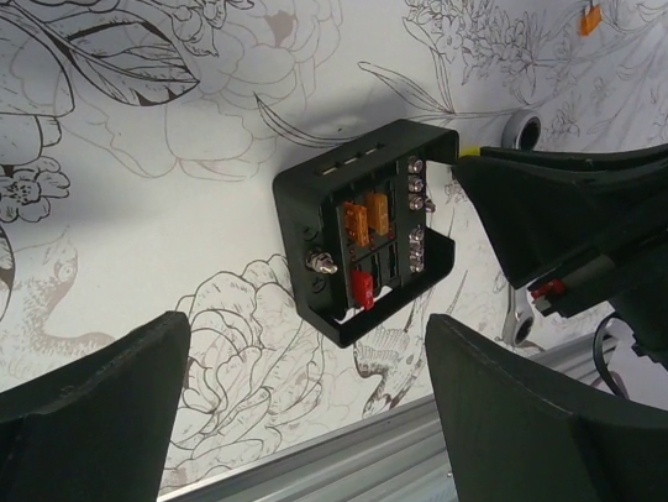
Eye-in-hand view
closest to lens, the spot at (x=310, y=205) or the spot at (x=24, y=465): the spot at (x=24, y=465)
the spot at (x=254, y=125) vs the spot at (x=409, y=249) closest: the spot at (x=254, y=125)
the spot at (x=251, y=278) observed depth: 8.8 inches
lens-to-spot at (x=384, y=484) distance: 15.7 inches
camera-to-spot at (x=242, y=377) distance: 9.6 inches
